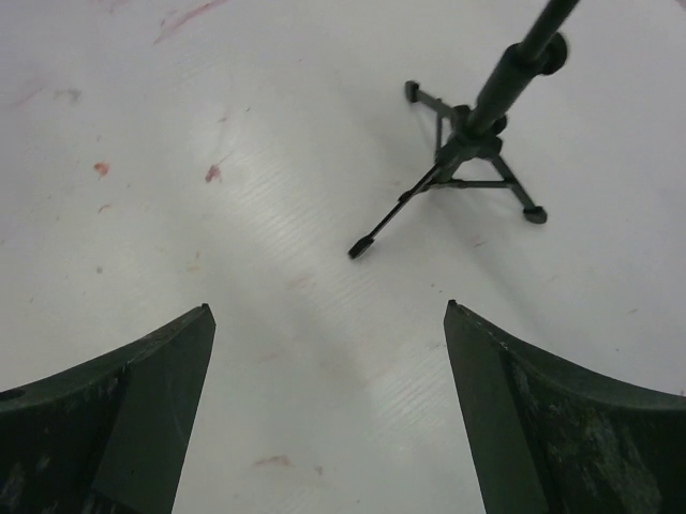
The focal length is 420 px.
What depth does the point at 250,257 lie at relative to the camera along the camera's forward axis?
338mm

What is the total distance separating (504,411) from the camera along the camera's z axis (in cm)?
9.5

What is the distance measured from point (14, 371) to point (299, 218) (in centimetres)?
24.5

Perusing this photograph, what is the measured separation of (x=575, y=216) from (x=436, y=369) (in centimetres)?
17.7

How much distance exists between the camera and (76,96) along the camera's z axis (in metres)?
0.36

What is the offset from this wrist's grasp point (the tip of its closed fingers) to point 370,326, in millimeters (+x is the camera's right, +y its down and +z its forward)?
(25, 33, 182)

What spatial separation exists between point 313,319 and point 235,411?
0.295ft

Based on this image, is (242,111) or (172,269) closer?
(172,269)

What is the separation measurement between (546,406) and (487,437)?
37 millimetres

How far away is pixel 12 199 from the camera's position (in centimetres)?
34.0

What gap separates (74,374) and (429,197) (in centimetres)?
30.5

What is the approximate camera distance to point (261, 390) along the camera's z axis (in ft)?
1.04

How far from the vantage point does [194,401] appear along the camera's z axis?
130 millimetres

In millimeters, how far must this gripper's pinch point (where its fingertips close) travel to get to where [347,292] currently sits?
187

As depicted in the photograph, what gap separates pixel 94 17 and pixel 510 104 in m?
0.38

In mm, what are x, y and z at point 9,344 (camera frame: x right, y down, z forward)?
(-257, 65, 317)

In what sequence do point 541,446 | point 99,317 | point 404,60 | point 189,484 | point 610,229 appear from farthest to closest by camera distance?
point 404,60
point 610,229
point 99,317
point 189,484
point 541,446

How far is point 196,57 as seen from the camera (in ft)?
1.22

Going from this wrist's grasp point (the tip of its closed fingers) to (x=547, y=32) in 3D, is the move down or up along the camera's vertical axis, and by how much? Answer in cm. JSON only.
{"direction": "up", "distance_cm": 11.4}

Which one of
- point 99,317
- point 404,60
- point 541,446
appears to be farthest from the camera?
point 404,60

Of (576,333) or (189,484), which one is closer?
(189,484)

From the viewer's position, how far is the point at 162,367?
10.7 centimetres

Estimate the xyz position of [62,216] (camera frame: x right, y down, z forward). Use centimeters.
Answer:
(-23.0, -3.5, 33.8)

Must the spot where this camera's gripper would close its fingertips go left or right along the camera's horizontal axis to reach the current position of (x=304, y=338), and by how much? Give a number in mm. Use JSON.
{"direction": "left", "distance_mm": 26}

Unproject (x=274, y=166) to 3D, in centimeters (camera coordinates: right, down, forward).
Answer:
(-6.0, -7.8, 35.4)

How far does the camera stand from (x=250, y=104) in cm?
36.4

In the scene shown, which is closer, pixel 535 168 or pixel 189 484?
pixel 189 484
